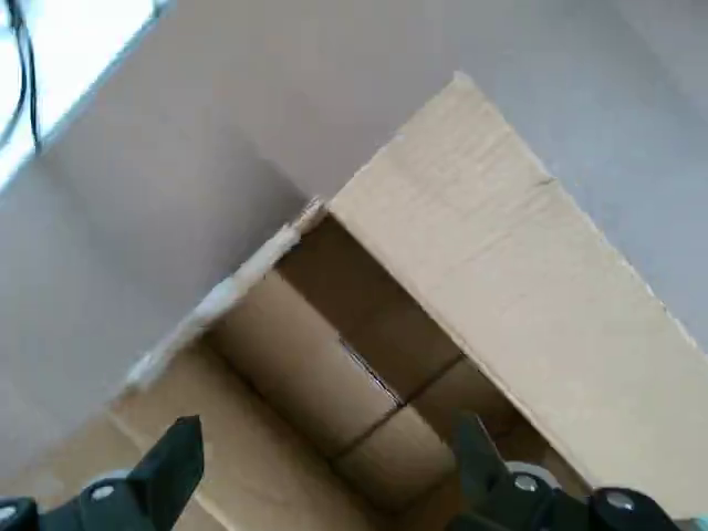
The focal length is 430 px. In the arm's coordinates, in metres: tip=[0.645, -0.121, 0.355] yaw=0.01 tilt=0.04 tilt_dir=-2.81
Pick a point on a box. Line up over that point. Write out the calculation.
Box: pixel (450, 287)
Where the gripper would land: (359, 276)
Error right in the picture ≈ 0.067 m
Error up in the picture ≈ 0.024 m (measured in the arm's xy plane; from this camera angle, the point appears below the landing spot)
Picture right, in the arm's axes = (cos(yaw), sin(yaw)) = (cos(0.01), sin(0.01)) = (1.000, 0.010)
Picture up, in the arm's axes = (-sin(yaw), cos(yaw)) = (-0.010, 1.000)
Move = error right · picture right + error up · picture up = 0.067 · (1.000, 0.010) + 0.024 · (-0.010, 1.000) = (0.067, 0.025) m
New position = tip + move = (0.645, -0.121) + (0.067, 0.025) = (0.712, -0.096) m
Length of the move = √(0.067² + 0.025²) = 0.072 m
Lined up already (within 0.02 m)? 0.072 ≥ 0.02, so no
